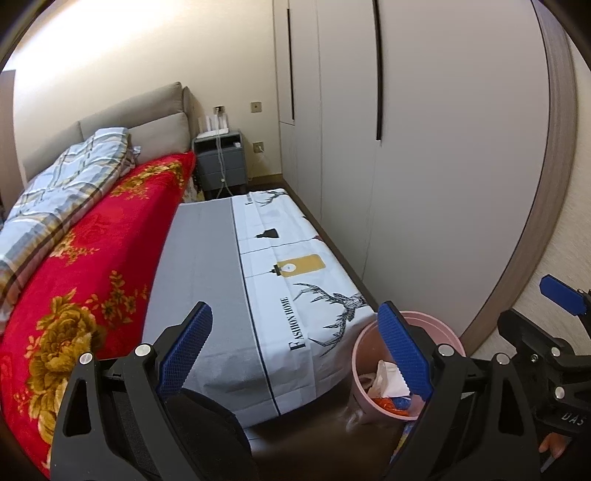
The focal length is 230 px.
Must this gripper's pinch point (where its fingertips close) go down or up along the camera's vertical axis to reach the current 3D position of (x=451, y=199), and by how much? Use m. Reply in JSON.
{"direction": "up", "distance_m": 0.120}

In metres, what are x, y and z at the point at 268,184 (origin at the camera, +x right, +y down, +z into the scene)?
(-0.232, -0.484, 1.887)

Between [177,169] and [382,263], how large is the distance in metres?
1.076

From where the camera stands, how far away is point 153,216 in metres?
0.635

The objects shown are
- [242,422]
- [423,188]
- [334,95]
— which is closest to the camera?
[242,422]

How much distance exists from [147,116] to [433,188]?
165.2cm

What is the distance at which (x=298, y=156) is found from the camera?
135.2 centimetres

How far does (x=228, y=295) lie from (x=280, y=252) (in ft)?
0.605

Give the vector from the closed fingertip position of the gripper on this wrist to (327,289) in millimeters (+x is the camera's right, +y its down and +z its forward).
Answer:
(68, 68, 347)

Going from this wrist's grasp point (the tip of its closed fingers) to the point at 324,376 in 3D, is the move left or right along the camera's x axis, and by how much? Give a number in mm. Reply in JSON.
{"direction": "right", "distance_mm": 57}

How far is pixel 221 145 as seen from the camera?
1408 millimetres

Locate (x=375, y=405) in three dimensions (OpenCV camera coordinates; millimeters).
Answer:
(130, 268, 285)

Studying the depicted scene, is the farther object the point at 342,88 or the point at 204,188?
the point at 204,188

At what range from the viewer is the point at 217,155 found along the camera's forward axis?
4.466ft

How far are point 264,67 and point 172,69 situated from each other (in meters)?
0.735

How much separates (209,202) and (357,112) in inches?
26.22

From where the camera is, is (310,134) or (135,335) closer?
(135,335)

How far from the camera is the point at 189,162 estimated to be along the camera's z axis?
1229 mm

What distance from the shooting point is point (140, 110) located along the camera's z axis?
1.074 metres

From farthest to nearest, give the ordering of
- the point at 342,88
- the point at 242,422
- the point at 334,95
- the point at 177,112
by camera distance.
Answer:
the point at 177,112
the point at 334,95
the point at 342,88
the point at 242,422

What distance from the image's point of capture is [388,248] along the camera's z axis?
0.649m

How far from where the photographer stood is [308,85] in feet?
3.016

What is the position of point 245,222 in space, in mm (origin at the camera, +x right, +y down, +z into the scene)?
(-165, -60, 729)

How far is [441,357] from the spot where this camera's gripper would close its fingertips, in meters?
0.087

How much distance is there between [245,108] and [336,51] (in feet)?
3.747

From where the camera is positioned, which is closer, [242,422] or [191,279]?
[242,422]

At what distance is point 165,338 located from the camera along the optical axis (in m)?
0.074
